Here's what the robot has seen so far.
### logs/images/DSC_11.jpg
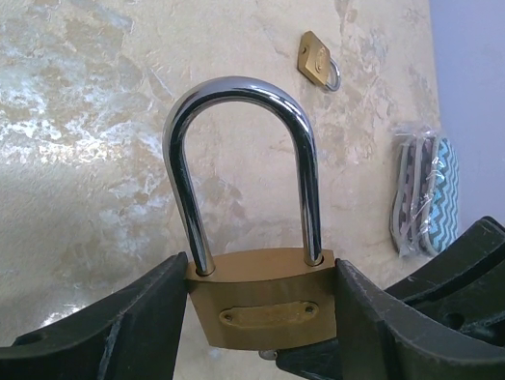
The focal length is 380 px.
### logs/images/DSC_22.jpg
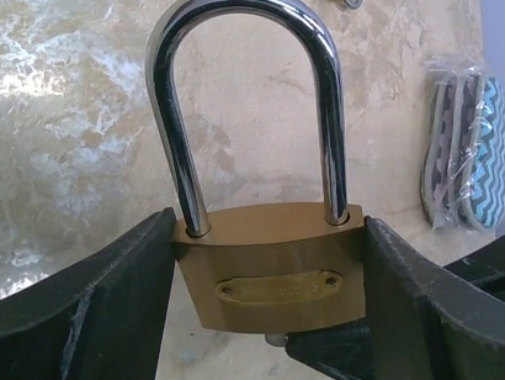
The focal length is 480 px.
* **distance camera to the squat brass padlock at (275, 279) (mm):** 139
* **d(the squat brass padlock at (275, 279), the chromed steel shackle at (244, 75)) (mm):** 147
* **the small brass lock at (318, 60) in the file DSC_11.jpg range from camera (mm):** 327
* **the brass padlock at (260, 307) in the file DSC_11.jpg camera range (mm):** 135
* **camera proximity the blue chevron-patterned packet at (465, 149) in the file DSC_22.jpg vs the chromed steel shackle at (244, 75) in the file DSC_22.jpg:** chromed steel shackle
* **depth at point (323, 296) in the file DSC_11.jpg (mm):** 136
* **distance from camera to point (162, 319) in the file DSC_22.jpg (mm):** 146
